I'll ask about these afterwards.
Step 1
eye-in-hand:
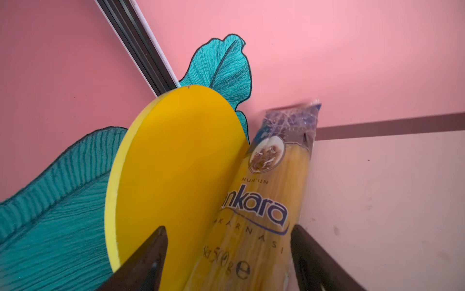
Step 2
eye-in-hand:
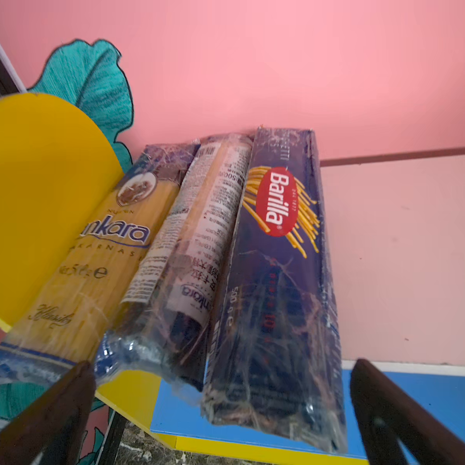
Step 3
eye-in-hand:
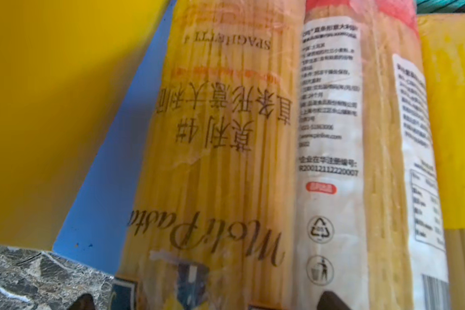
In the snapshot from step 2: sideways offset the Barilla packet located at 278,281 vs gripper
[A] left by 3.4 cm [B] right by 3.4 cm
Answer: B
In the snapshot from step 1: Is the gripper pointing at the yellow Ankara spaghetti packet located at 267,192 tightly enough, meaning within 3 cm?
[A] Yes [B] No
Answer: B
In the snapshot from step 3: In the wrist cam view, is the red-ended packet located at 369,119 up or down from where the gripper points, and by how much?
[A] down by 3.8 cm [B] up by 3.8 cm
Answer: B
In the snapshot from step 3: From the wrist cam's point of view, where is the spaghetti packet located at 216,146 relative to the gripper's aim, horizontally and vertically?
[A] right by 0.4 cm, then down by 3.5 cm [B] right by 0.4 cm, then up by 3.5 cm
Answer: B
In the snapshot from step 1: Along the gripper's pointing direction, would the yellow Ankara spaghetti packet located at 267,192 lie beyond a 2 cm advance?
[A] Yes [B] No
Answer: A
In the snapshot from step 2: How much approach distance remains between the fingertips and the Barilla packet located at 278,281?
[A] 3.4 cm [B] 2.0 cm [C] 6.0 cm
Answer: C
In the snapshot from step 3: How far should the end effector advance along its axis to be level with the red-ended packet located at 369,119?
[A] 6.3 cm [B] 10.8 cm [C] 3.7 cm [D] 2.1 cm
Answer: A
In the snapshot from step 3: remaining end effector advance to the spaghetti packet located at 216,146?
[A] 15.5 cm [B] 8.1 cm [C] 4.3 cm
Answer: C
